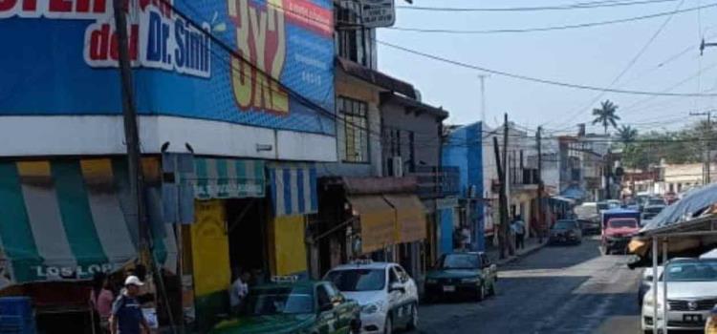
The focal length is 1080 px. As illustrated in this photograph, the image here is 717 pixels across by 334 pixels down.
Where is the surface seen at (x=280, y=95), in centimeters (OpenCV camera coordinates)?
(-174, -159, 2416)

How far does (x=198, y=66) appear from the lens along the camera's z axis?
1942 cm

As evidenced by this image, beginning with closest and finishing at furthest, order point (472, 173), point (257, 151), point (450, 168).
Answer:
point (257, 151)
point (450, 168)
point (472, 173)

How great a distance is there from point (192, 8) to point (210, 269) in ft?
16.9

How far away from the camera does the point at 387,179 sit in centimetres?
3309

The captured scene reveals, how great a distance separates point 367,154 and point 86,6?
59.3 feet

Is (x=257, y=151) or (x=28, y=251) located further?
(x=257, y=151)

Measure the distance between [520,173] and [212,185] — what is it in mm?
61967

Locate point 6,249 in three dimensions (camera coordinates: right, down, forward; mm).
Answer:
(-5395, 1266, 16594)

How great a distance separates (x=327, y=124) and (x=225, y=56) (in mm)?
7470

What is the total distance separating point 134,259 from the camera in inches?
661

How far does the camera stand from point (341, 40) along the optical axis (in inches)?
1344

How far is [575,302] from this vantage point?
97.0 ft

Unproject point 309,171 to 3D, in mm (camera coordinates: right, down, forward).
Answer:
(-1200, 105, 26422)

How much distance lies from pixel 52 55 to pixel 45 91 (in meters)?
0.57

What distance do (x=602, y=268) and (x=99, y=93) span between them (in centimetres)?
3295

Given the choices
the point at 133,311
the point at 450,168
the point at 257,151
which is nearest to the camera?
the point at 133,311

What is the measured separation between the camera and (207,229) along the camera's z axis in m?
21.1

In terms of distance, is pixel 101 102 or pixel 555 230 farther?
pixel 555 230

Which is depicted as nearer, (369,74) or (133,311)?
(133,311)

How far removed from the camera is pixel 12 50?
17.0 metres

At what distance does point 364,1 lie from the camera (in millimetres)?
35344

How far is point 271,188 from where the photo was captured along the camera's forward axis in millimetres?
23453
